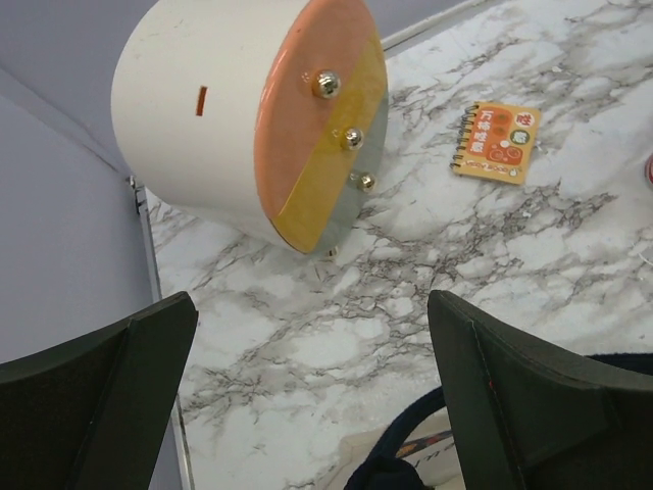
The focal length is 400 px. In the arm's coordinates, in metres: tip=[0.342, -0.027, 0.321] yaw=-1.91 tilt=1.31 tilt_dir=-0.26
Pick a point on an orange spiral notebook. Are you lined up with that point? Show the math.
Orange spiral notebook: pixel (497, 133)
Spot straight below the gripper: (405, 384)
Gap right in the image ~ 0.136 m
Gap up in the image ~ 0.280 m
Image right, in the arm's axes = (cos(yaw), sin(yaw)) = (cos(-1.91), sin(-1.91)) = (-0.333, -0.943)
Image up, in the arm's axes = (-sin(yaw), cos(yaw)) = (0.943, -0.333)
Move = gap right * image right + gap up * image up = 0.136 * (-0.333, -0.943) + 0.280 * (0.943, -0.333) = (0.219, -0.221) m
Goal = tip + move = (0.342, -0.027) + (0.219, -0.221) = (0.561, -0.248) m
Distance to move = sqrt(0.219**2 + (-0.221)**2) = 0.311 m
Lined up (within 0.02 m)? 0.311 >= 0.02, so no
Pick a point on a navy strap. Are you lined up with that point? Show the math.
Navy strap: pixel (384, 472)
Spot straight below the gripper: (405, 384)
Gap right in the image ~ 0.015 m, ignoring height (the point only appears left of the landing spot because of the viewpoint)
Gap up in the image ~ -0.060 m
Image right, in the arm's axes = (cos(yaw), sin(yaw)) = (cos(-1.91), sin(-1.91)) = (-0.333, -0.943)
Image up, in the arm's axes = (-sin(yaw), cos(yaw)) = (0.943, -0.333)
Move = gap right * image right + gap up * image up = 0.015 * (-0.333, -0.943) + (-0.060) * (0.943, -0.333) = (-0.062, 0.006) m
Goal = tip + move = (0.342, -0.027) + (-0.062, 0.006) = (0.280, -0.021) m
Distance to move = sqrt((-0.062)**2 + 0.006**2) = 0.062 m
Lined up (within 0.02 m)? 0.062 >= 0.02, so no
